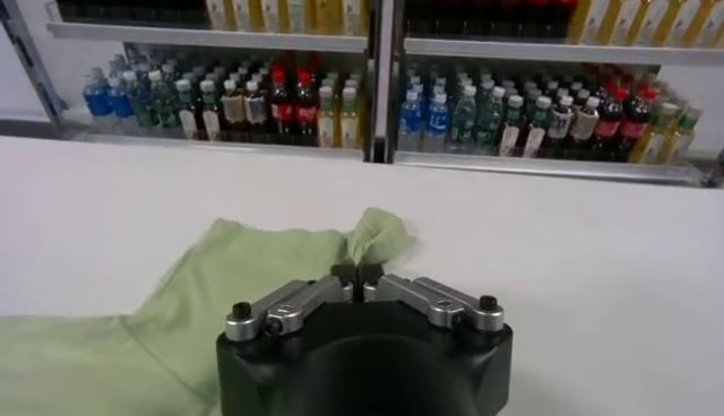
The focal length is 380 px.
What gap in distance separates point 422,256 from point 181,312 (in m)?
0.139

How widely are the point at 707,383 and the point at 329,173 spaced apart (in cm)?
25.2

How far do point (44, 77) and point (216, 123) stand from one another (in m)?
0.477

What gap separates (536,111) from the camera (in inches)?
42.36

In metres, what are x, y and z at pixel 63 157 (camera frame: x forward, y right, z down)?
(0.312, -0.253, -0.046)

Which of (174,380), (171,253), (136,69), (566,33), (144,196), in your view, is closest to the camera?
(174,380)

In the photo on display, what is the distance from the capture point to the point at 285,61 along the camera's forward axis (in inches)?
46.57

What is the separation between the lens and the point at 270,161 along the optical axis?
0.316 meters

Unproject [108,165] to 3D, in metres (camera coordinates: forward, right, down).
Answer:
(0.304, -0.211, -0.038)

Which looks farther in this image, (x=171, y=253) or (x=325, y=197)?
(x=325, y=197)

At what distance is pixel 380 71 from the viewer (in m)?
0.938

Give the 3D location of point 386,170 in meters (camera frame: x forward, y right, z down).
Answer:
(0.310, 0.017, -0.035)

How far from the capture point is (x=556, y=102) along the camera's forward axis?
43.21 inches

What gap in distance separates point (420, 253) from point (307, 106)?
0.972 m

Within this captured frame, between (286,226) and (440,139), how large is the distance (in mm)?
961

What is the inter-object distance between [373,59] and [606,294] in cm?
85.6

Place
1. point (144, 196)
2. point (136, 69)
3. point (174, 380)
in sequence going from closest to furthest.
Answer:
point (174, 380) < point (144, 196) < point (136, 69)

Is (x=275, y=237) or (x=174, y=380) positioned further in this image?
(x=275, y=237)

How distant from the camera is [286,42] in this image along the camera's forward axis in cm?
100.5

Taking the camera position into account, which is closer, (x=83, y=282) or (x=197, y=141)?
(x=83, y=282)

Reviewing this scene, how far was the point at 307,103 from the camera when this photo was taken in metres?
1.112

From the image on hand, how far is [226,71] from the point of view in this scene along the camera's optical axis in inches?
47.84

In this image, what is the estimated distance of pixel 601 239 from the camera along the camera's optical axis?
0.247 meters
